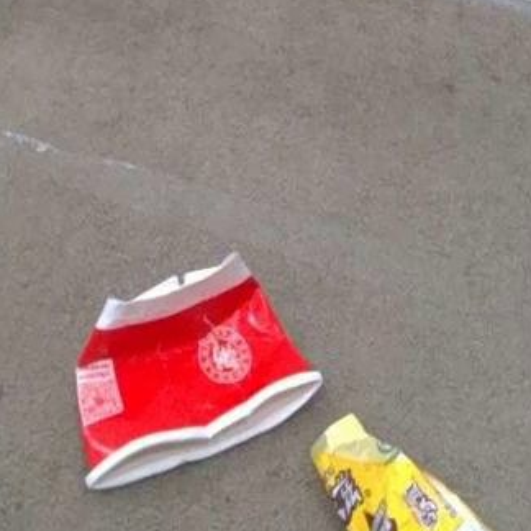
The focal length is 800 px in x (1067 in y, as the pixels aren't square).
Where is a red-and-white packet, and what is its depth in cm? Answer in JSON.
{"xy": [189, 367], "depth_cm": 56.0}
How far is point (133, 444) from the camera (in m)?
0.510
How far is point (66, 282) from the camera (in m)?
0.630
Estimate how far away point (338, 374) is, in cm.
59.3
